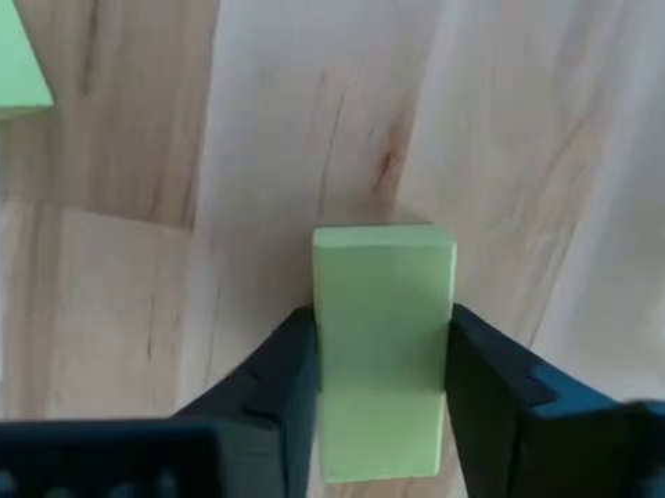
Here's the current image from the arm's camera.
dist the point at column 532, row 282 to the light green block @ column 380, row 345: 4.2 cm.
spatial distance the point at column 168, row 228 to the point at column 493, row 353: 7.3 cm.
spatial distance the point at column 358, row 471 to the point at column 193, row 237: 6.7 cm.
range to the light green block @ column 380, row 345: 9.6 cm.
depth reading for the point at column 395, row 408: 10.1 cm.
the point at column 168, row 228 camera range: 10.2 cm.
